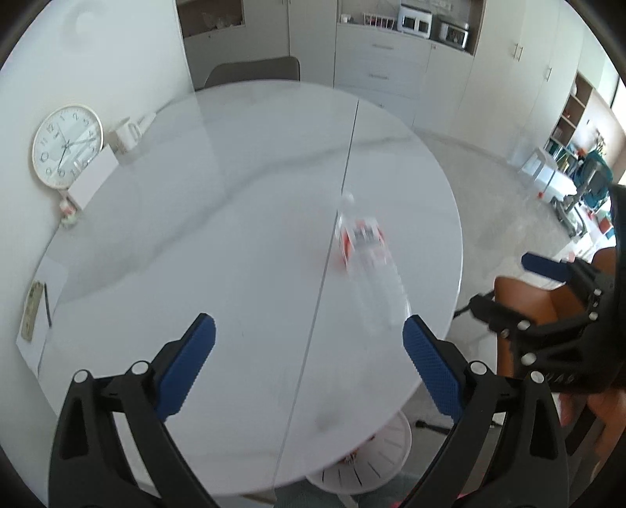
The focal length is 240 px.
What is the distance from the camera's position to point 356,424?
0.773ft

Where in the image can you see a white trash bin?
(376, 457)

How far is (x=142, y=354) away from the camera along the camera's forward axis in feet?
0.885

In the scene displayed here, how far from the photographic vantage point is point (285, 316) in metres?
0.311

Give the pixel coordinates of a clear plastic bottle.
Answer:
(368,270)

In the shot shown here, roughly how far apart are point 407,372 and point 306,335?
143mm

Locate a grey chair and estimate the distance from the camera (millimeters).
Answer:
(254, 72), 809 millimeters

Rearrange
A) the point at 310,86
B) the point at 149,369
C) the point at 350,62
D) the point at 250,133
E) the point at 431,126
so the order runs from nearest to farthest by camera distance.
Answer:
the point at 149,369 < the point at 250,133 < the point at 310,86 < the point at 350,62 < the point at 431,126

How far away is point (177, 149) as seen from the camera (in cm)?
53.8

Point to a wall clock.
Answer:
(67, 147)

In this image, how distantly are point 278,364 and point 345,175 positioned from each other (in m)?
0.365

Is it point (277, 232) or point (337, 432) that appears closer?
point (337, 432)

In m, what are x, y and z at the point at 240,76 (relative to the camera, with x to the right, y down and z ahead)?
(-0.311, -0.795, 0.816)

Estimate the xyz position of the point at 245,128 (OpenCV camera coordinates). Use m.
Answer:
(-0.178, -0.342, 0.568)

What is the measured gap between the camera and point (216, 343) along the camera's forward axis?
288mm

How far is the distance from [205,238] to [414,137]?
568 millimetres

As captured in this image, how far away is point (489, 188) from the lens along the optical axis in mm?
1609

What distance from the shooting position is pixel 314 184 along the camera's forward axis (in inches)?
17.42

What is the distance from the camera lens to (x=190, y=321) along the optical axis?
0.303 m

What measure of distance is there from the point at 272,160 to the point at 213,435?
19.93 inches

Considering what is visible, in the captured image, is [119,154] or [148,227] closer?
[148,227]

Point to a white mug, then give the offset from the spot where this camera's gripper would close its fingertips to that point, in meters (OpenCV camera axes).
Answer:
(126, 135), offset (-0.588, -0.418, 0.395)

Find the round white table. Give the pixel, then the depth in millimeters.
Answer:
(196, 254), 361 millimeters
